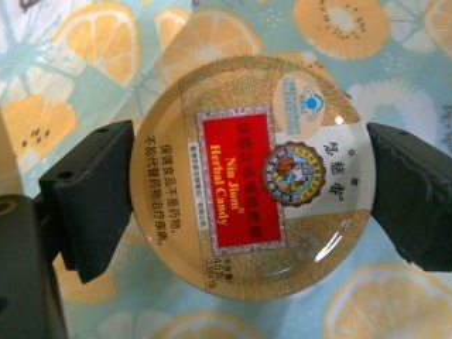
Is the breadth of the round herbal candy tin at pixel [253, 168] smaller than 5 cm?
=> No
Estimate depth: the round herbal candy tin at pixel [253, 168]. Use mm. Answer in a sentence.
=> Seen from the camera, the round herbal candy tin at pixel [253, 168] lies at a depth of 81 mm.
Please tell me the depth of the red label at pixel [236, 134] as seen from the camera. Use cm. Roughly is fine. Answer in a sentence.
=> Looking through the camera, the red label at pixel [236, 134] is about 8 cm away.
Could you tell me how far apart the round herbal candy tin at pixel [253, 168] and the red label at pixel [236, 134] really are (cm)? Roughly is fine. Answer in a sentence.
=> Between the round herbal candy tin at pixel [253, 168] and the red label at pixel [236, 134], the distance is 1 cm.
